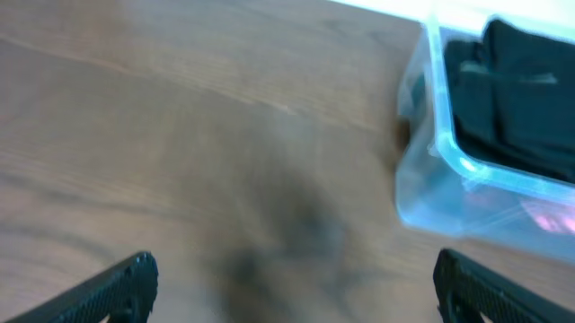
Q1. The black garment at column 509, row 71: lateral and vertical shift needed to align the TCP?
A. 21.1 cm left, 2.9 cm up
B. 21.1 cm right, 2.9 cm up
C. 21.1 cm left, 2.9 cm down
D. 21.1 cm right, 2.9 cm down
A1. B. 21.1 cm right, 2.9 cm up

Q2. Is the container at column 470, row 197 less than 50 cm away from the gripper tips or not?
A. Yes
B. No
A2. A. Yes

Q3. How far ahead along the tool axis is the black garment at column 509, row 71 from the TCP?
A. 21.5 cm
B. 7.6 cm
C. 12.8 cm
D. 36.2 cm
A3. A. 21.5 cm

